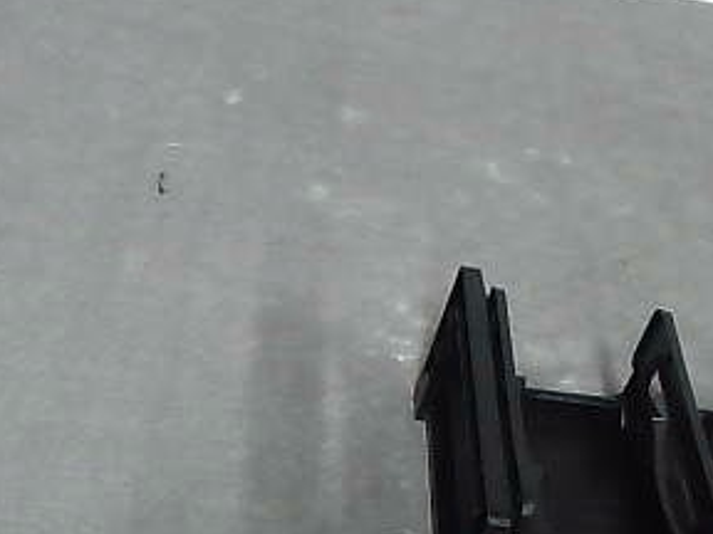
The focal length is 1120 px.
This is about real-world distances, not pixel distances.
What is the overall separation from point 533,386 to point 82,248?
20.9cm

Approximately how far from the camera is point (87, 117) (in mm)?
575

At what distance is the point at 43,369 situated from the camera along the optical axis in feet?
1.471

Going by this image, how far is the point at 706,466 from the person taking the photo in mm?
369

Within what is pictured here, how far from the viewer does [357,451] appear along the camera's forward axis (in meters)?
0.447

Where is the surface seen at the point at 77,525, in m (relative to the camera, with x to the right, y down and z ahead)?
(-0.100, 0.093, 0.398)

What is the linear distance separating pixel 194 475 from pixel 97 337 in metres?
0.080

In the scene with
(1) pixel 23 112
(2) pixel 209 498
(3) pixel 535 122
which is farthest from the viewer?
(3) pixel 535 122

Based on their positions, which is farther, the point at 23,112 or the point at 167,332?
the point at 23,112

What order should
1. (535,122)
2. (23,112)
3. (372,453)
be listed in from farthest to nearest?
(535,122)
(23,112)
(372,453)

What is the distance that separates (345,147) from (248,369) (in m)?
0.171

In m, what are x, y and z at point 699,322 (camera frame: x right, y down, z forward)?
(0.166, 0.027, 0.543)

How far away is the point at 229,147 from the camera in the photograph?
0.577 meters

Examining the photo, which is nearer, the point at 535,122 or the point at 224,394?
the point at 224,394

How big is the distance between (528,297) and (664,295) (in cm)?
7.3

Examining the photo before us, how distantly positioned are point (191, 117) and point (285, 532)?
25.8 cm

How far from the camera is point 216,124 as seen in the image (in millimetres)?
589

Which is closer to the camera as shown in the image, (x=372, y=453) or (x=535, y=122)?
(x=372, y=453)

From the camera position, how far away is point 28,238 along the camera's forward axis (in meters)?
0.503

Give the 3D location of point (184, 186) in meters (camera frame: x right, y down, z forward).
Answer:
(-0.083, -0.039, 0.549)

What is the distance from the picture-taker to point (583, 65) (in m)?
0.702

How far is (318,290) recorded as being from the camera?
1.682 ft

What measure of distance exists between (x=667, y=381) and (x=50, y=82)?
1.157 feet
